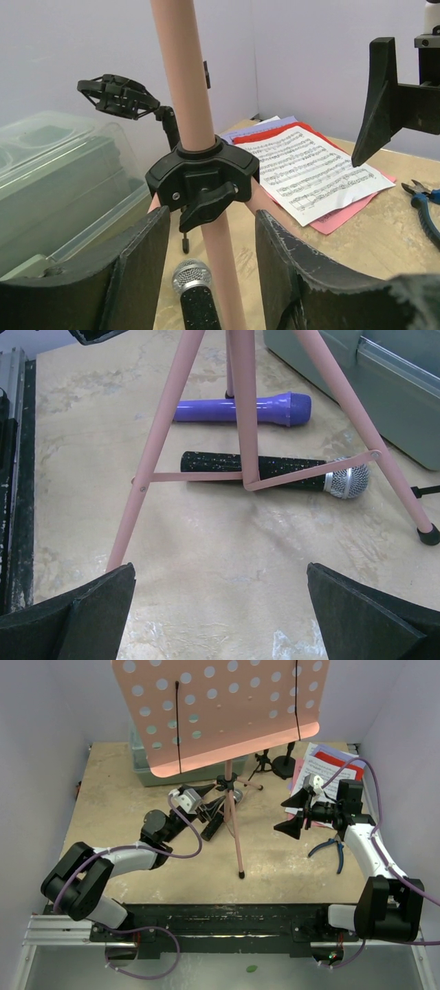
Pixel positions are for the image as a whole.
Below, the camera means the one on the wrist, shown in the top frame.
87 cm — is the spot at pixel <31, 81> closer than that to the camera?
yes
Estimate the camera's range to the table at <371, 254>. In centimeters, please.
41.1 cm
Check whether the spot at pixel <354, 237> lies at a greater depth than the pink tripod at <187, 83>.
yes
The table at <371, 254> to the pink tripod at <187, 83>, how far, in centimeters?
39.0 cm
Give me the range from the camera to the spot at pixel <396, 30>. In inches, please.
22.6 in
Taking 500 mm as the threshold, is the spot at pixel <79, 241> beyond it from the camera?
no
